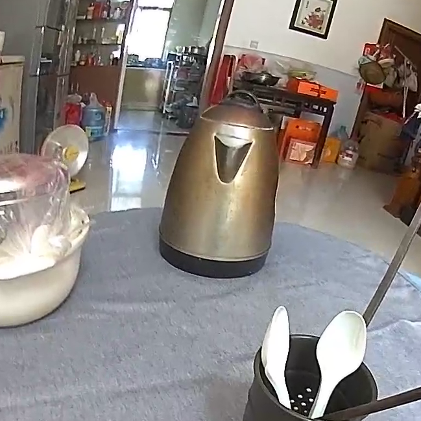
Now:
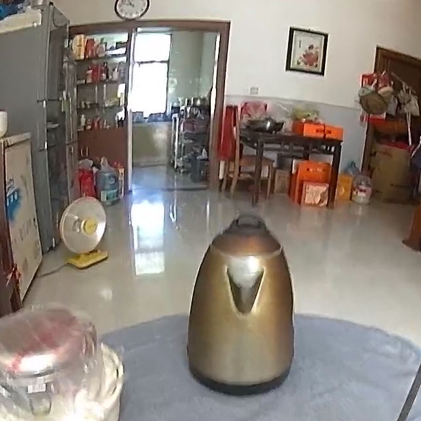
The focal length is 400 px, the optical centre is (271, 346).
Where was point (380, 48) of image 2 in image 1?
[388, 21]
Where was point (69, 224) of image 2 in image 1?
[51, 150]
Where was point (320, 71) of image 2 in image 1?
[323, 34]
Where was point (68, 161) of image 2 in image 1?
[57, 93]
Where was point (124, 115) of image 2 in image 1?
[119, 55]
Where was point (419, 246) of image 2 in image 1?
[399, 212]
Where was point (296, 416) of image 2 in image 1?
[267, 301]
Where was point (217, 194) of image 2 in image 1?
hidden
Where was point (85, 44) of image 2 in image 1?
out of view
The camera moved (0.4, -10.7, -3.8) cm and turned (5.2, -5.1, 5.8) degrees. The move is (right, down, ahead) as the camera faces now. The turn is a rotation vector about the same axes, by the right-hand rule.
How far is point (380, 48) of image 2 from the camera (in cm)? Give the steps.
In image 1: (388, 21)
Lens distortion: too large to triangulate
Depth by eye ≈ 378.5 cm
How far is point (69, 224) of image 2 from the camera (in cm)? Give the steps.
In image 1: (51, 150)
Lens distortion: too large to triangulate
Depth by eye ≈ 211.6 cm
